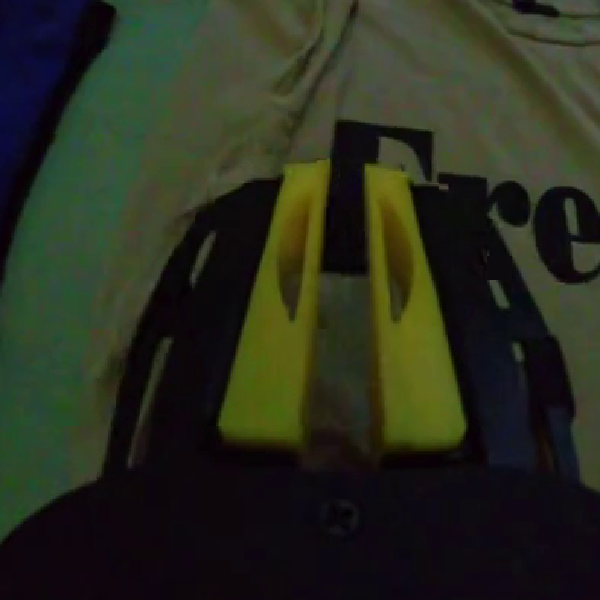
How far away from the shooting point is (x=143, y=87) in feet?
0.972

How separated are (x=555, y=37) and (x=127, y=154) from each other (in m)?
0.402

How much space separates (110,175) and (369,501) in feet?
0.951

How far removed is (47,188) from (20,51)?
0.123 meters

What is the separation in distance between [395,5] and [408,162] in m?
0.162

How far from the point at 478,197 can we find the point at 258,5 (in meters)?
0.237

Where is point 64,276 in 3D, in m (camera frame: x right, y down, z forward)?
(-0.159, -0.009, 0.270)

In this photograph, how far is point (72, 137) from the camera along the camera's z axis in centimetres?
28.8

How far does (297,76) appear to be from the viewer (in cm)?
27.5

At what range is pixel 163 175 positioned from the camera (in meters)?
0.274

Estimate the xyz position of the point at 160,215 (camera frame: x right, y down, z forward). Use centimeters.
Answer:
(-9.1, -5.2, 26.9)

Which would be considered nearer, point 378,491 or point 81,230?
point 378,491

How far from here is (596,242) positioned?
28.0cm

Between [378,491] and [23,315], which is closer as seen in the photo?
[378,491]

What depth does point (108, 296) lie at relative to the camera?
0.863 feet

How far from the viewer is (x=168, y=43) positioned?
0.305 metres

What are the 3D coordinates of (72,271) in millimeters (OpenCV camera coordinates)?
(-153, -13, 270)

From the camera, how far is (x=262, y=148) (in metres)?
0.260

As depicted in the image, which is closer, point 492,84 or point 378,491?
point 378,491

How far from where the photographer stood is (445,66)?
302 millimetres

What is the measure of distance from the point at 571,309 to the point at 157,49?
384 millimetres
